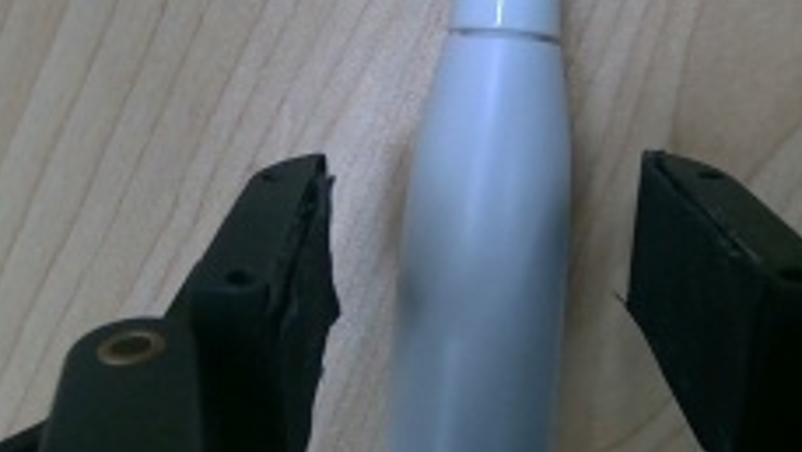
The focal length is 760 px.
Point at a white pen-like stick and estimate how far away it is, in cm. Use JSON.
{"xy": [488, 261], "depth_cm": 9.2}
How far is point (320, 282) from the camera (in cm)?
9.2
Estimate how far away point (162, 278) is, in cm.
13.6
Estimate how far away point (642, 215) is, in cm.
9.3
